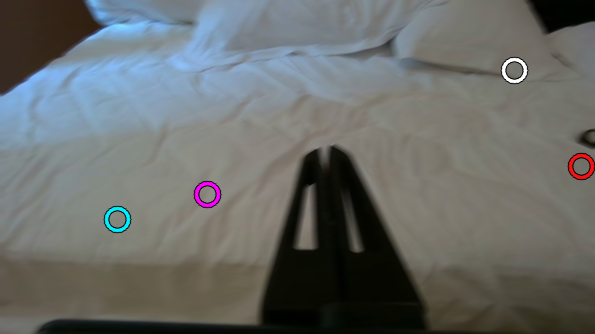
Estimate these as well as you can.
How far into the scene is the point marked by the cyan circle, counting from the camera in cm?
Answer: 49 cm.
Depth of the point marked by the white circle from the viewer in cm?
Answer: 79 cm.
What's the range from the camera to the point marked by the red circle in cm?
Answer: 54 cm.
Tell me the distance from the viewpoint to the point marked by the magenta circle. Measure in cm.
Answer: 51 cm.
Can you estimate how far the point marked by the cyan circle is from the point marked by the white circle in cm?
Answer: 99 cm.
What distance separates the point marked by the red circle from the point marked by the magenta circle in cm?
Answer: 68 cm.
